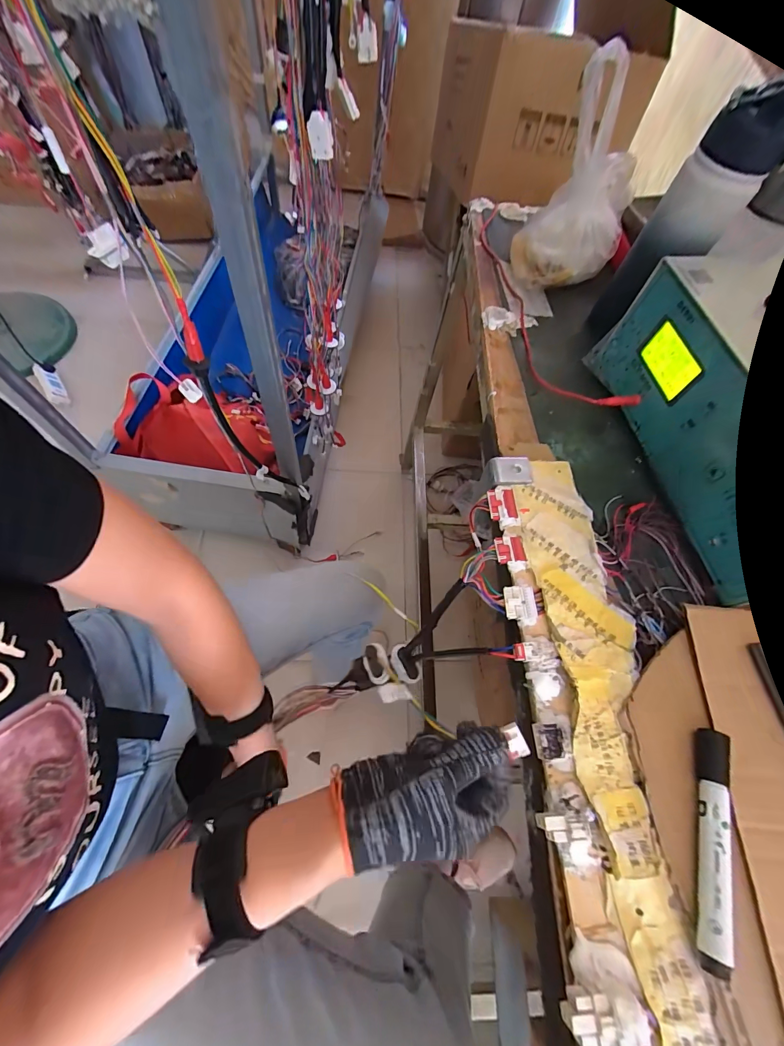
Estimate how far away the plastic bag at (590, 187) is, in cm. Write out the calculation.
Edge pixels: (623, 41), (522, 284)
True size parallel to the image plane ≈ 33.6 cm
Size in the image = sqrt((623 - 522)^2 + (284 - 41)^2) = 263 px
Focal length ≈ 380 px
Depth = focal length * true size / size in the image = 380 * 33.6 / 263 = 48.5 cm
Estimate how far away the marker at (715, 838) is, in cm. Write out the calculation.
Edge pixels: (710, 728), (715, 975)
True size parallel to the image plane ≈ 16.2 cm
Size in the image = sqrt((715 - 710)^2 + (975 - 728)^2) = 247 px
Depth = focal length * true size / size in the image = 380 * 16.2 / 247 = 24.9 cm
